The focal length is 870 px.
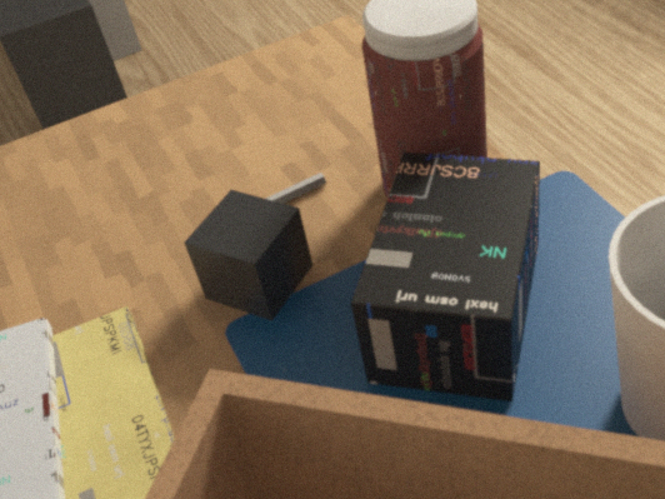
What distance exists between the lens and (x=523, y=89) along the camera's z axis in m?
1.670

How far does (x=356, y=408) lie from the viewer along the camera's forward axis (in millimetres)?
306

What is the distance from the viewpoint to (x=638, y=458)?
27.4 cm

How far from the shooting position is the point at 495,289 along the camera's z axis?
16.02 inches

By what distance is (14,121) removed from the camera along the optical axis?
72.81 inches

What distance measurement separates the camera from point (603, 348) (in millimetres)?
453

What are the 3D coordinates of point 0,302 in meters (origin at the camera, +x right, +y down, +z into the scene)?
(-0.204, 0.033, 0.552)

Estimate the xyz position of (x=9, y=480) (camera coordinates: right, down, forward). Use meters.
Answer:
(-0.155, 0.112, 0.430)

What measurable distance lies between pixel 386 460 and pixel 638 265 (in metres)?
0.158

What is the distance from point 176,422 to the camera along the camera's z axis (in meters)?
0.465

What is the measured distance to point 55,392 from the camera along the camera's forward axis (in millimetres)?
475
